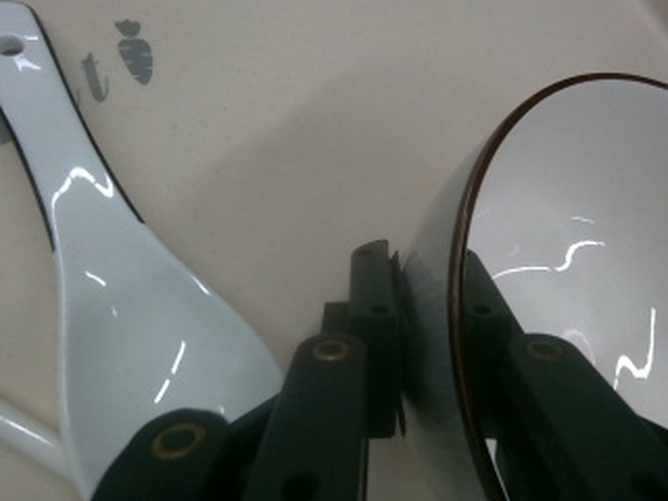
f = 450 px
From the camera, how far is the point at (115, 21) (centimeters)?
13.2cm.
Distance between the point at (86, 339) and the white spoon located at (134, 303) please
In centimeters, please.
Roughly 1.2cm.
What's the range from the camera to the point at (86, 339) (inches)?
It's 4.2in away.
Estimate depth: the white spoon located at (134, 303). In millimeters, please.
It's about 112mm away.
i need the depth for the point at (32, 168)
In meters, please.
Estimated at 0.106m.
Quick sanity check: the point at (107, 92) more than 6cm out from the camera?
Yes
